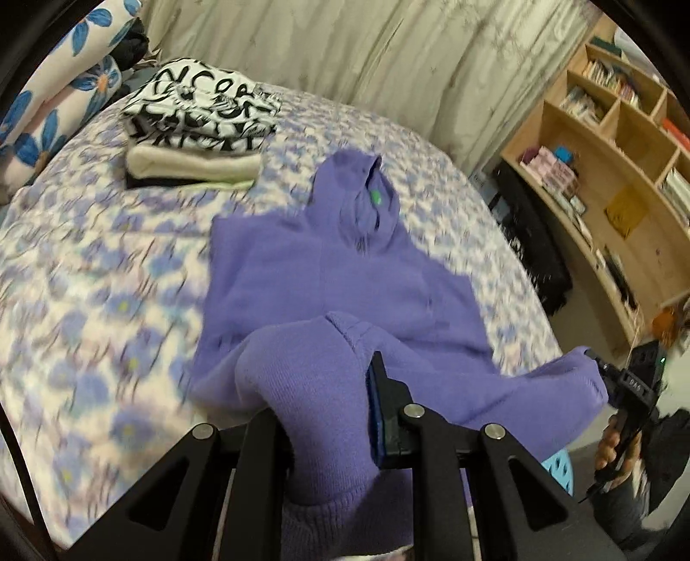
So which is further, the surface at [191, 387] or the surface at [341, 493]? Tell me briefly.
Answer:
The surface at [191, 387].
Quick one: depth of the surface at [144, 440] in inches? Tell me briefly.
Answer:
6.8 inches, roughly.
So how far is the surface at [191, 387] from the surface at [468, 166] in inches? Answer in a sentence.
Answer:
I get 64.4 inches.
